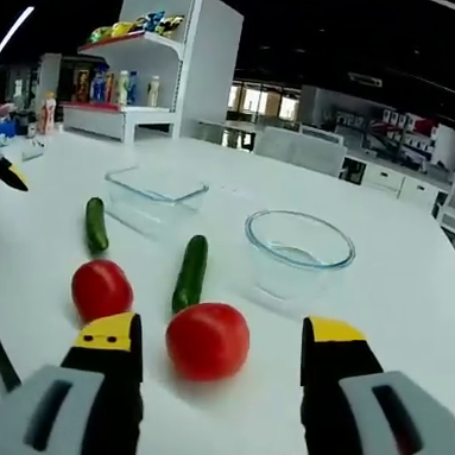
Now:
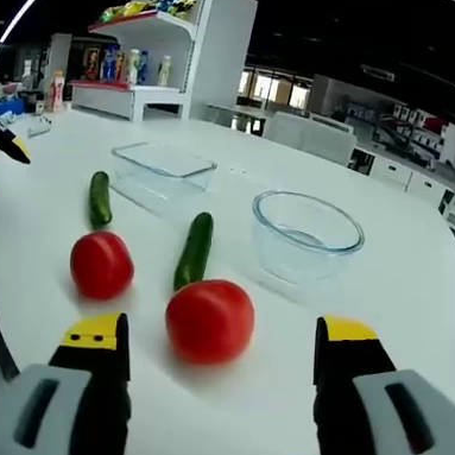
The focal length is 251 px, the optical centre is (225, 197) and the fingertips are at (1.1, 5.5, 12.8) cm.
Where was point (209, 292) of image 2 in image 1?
[206, 314]
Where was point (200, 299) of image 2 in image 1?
[197, 321]
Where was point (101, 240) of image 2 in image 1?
[100, 268]
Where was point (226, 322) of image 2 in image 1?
[222, 342]
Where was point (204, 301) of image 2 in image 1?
[201, 322]
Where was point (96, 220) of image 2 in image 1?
[94, 247]
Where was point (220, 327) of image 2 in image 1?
[216, 346]
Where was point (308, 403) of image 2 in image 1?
[296, 406]
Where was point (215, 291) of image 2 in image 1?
[211, 313]
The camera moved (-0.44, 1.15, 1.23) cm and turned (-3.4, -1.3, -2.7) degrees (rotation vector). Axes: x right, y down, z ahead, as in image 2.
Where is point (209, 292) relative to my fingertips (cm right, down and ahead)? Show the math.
In image 1: (206, 314)
Lens distortion: too large to triangulate
Depth ~ 18.2 cm
Right of the camera ~ -1.2 cm
Down from the camera ~ 7.2 cm
From the fingertips = (right, down, depth) - fingertips = (-1.2, 7.2, 18.2) - (1.1, 5.5, 12.8) = (-2.3, 1.7, 5.4) cm
Between the fingers? no
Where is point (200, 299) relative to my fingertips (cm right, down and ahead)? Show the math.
In image 1: (197, 321)
Lens distortion: too large to triangulate
Depth ~ 17.7 cm
Right of the camera ~ -1.9 cm
Down from the camera ~ 7.7 cm
From the fingertips = (right, down, depth) - fingertips = (-1.9, 7.7, 17.7) - (1.1, 5.5, 12.8) = (-3.0, 2.2, 4.9) cm
Between the fingers? no
